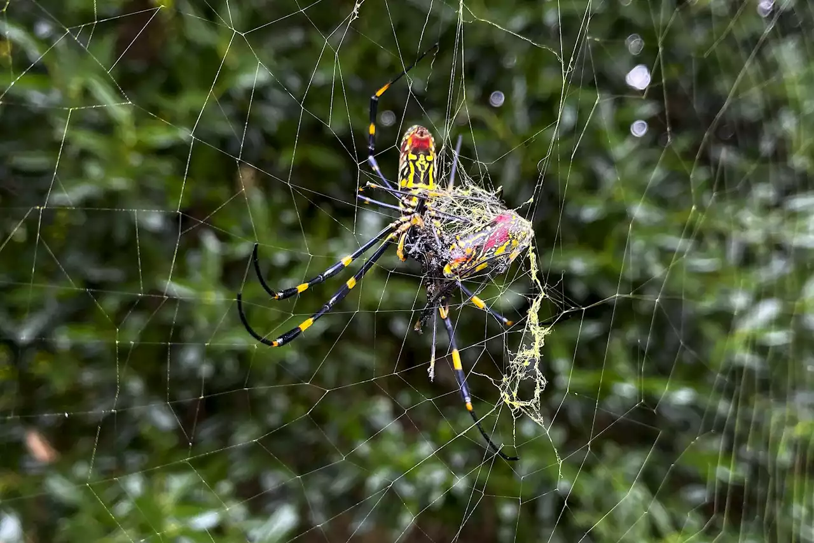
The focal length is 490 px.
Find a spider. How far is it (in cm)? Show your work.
Location: (426, 239)
Edges: (285, 343), (435, 46)
Apparent size = √((435 - 285)² + (343 - 46)²) = 333 px
Physical size ≈ 7.5 cm
Distance = focal length · physical size / apparent size = 490 · 7.5 / 333 = 11.0 cm
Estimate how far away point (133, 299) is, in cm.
14.7
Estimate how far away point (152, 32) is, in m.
0.137
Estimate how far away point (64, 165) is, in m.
0.127
